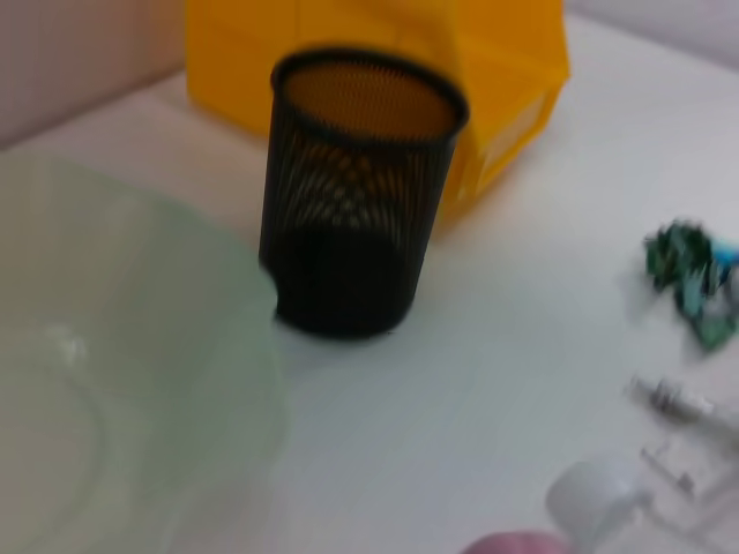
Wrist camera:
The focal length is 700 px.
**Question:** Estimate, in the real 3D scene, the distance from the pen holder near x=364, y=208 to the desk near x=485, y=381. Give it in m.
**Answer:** 0.102 metres

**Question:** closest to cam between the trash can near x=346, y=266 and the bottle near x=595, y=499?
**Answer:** the bottle

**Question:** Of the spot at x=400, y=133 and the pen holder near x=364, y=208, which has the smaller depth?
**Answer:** the pen holder near x=364, y=208

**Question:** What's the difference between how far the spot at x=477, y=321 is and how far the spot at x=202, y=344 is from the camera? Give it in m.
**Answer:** 0.074 metres

